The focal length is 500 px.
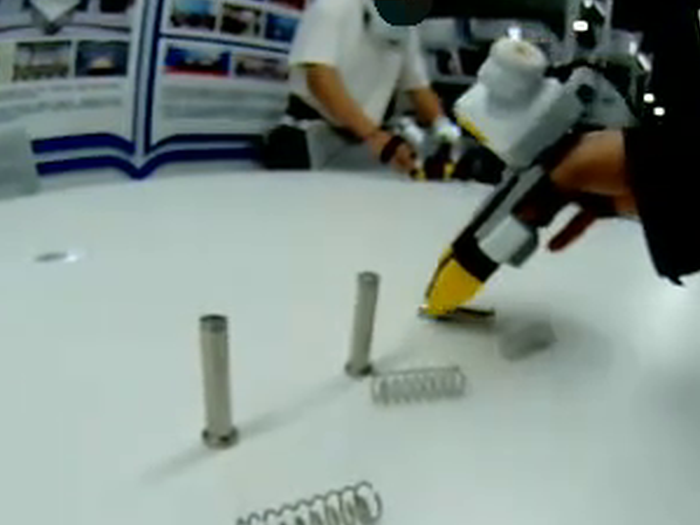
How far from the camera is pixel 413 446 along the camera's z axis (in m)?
0.216

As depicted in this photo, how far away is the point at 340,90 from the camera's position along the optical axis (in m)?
1.415

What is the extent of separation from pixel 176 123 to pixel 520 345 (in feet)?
7.435

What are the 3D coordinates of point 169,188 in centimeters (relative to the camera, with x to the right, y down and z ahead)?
(-35.8, -15.7, 94.4)

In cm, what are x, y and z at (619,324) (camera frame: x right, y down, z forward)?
(25.5, 5.0, 42.0)

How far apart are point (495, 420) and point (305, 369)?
0.111 m

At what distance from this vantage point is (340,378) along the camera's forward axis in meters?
0.272

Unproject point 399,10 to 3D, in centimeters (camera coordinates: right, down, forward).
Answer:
(13.4, -76.7, 135.8)

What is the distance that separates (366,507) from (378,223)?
0.579 metres

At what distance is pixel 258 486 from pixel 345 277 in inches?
11.22

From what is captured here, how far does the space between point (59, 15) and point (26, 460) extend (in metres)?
2.192

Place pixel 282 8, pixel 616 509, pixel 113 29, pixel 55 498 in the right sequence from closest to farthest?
pixel 55 498 < pixel 616 509 < pixel 113 29 < pixel 282 8

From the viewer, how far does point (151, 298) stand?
1.196 feet

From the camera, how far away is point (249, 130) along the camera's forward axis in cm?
256.3

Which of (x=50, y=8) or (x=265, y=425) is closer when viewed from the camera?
(x=265, y=425)

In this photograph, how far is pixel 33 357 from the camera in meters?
0.259

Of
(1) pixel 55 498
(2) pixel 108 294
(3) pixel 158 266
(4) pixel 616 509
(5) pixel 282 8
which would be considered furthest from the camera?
(5) pixel 282 8

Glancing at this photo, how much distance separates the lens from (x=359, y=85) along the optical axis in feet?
4.868

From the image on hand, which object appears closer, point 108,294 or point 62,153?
point 108,294

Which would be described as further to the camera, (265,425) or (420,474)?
(265,425)

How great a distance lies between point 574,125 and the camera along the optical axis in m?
0.301

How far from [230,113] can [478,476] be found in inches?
98.73

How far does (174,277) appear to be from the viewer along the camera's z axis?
1.376 ft
